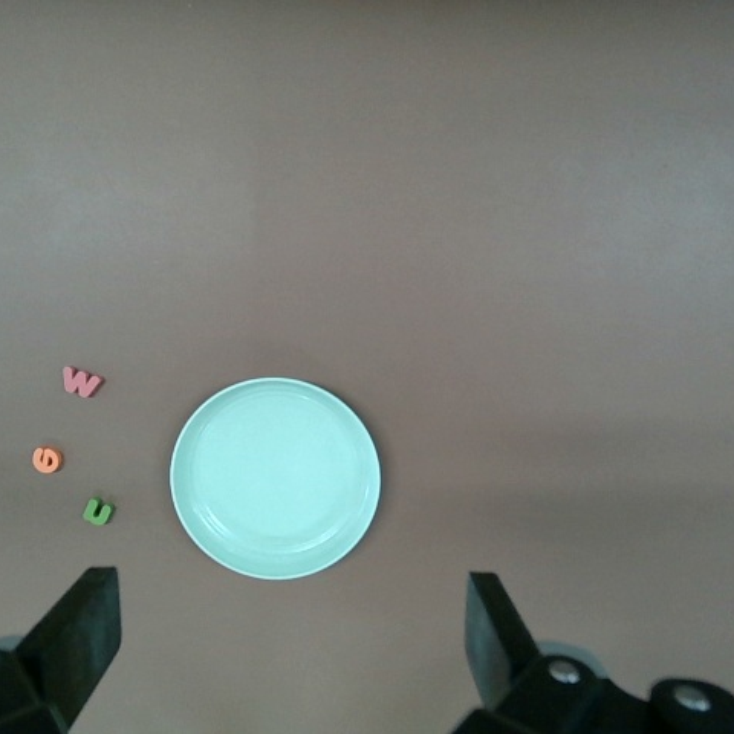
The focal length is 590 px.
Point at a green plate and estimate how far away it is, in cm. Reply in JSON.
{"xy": [276, 477], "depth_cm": 57.9}
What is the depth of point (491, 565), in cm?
58.9
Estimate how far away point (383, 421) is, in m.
0.57
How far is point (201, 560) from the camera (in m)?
0.60
